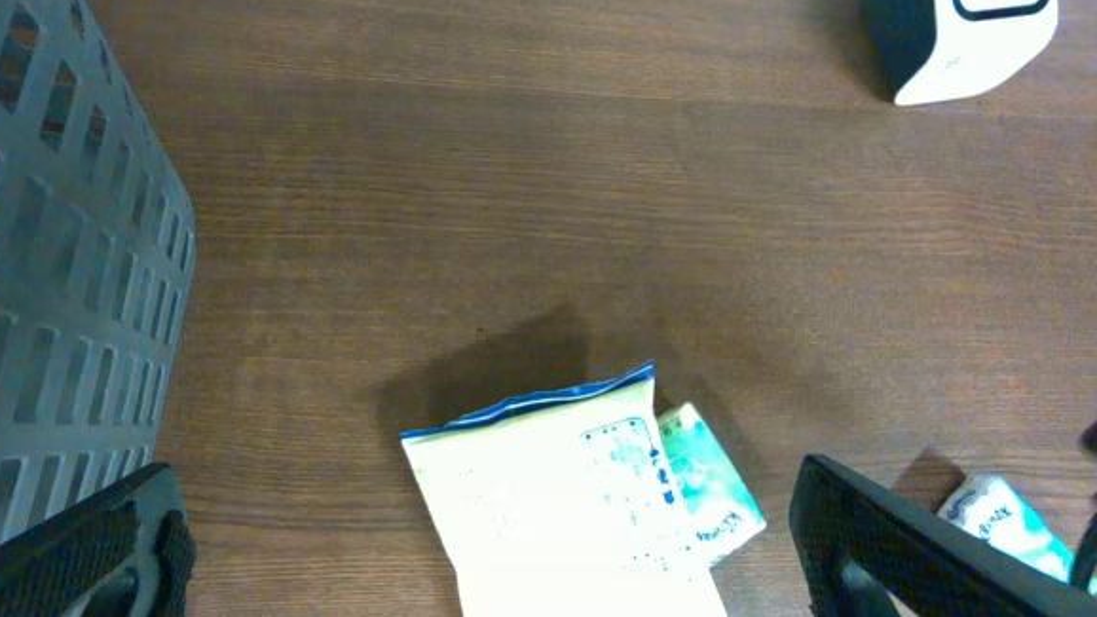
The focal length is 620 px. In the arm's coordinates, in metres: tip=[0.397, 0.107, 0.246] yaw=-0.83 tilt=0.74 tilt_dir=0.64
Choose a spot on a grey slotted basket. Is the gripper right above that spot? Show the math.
Grey slotted basket: pixel (40, 215)
Spot straight below the gripper: (446, 468)
Offset right in the image ≈ -0.129 m
Offset up in the image ≈ 0.075 m
Image right, in the arm's axes = (cos(yaw), sin(yaw)) = (cos(-0.83), sin(-0.83)) = (0.675, -0.738)
Image up, in the arm's axes = (-sin(yaw), cos(yaw)) = (0.738, 0.675)
Move = offset right * image right + offset up * image up = -0.129 * (0.675, -0.738) + 0.075 * (0.738, 0.675) = (-0.032, 0.146) m
New position = tip + move = (0.397, 0.107) + (-0.032, 0.146) = (0.365, 0.253) m
Distance to move = sqrt((-0.032)^2 + 0.146^2) = 0.149 m
Lined up (within 0.02 m)? 0.149 >= 0.02, so no
